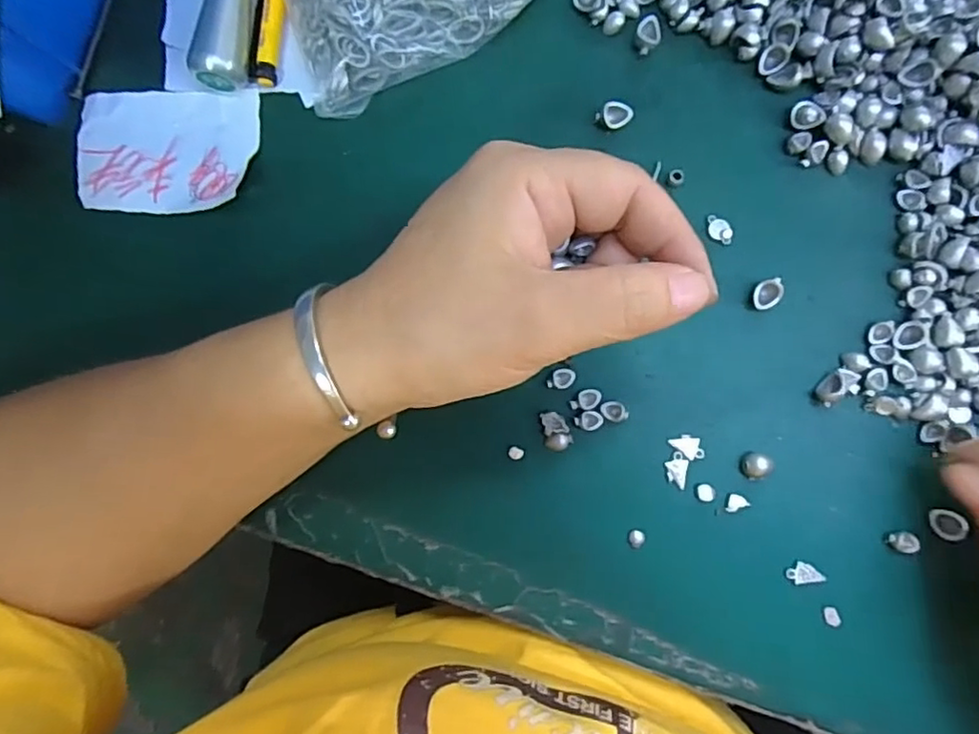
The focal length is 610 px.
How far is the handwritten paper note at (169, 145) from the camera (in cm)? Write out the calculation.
Edge pixels: (76, 145), (260, 145)
Physical size ≈ 7.6 cm
Size in pixels = 260 - 76 = 184 px
Distance from the camera = focal length × physical size / size in pixels = 610 × 7.6 / 184 = 25.2 cm
